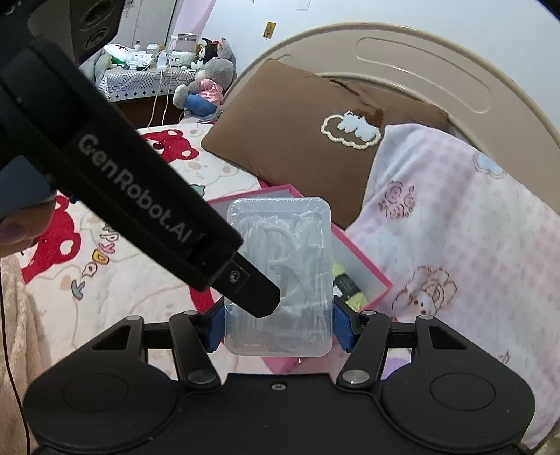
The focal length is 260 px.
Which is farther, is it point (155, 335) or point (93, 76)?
point (93, 76)

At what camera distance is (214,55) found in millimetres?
1125

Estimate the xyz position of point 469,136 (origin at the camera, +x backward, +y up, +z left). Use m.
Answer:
(-0.410, 0.226, -0.408)

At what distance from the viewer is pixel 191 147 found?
0.766 metres

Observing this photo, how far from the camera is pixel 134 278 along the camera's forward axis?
15.58 inches

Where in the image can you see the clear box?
(280,223)

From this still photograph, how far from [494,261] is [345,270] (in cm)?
27.1

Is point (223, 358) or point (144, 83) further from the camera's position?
point (144, 83)

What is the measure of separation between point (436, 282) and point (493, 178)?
0.718 feet

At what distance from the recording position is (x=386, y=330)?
0.083m

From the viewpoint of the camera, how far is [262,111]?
67.4cm

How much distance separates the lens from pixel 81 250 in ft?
1.292

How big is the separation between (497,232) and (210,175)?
68.3 cm

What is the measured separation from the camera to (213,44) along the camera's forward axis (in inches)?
44.92

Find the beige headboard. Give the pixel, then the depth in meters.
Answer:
(420, 58), 0.436 meters

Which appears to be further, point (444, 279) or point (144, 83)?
point (144, 83)

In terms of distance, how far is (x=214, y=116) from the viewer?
1.110 m

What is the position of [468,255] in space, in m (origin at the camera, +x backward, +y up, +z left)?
(-0.355, -0.022, -0.321)

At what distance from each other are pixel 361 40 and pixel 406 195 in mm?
490
